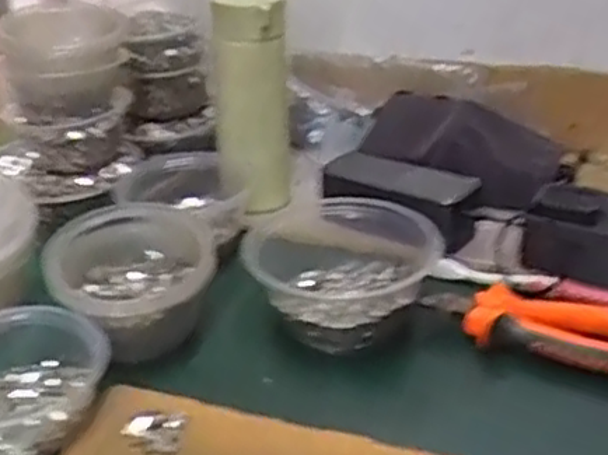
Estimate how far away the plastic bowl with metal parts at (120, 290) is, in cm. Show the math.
Endpoints: (40, 263), (217, 263)
Real size ≈ 13.2 cm
Size in the image = 217 − 40 = 177 px
Focal length ≈ 820 px
Distance = focal length × real size ÷ size in the image = 820 × 13.2 ÷ 177 = 61.2 cm
